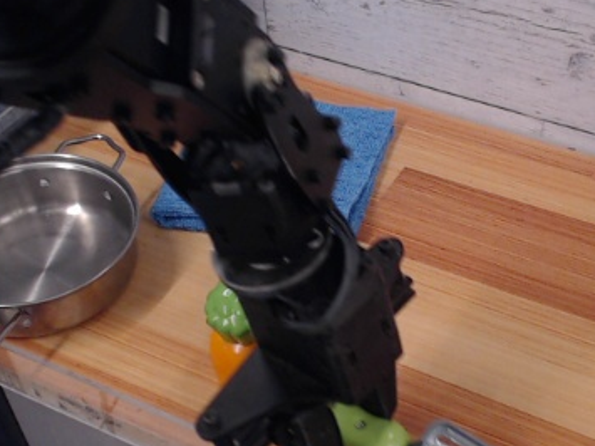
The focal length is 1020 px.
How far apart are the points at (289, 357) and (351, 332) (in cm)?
3.6
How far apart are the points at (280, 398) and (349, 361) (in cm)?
3.2
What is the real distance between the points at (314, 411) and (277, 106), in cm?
12.5
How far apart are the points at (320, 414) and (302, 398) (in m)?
0.02
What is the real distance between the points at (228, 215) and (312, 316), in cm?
3.9
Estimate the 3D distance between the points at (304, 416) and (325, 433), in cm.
1.8
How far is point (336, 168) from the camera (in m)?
0.32
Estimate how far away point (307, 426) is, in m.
0.36
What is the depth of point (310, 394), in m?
0.34
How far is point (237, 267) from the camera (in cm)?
32.0
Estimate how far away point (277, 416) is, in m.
0.35
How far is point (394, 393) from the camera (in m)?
0.40
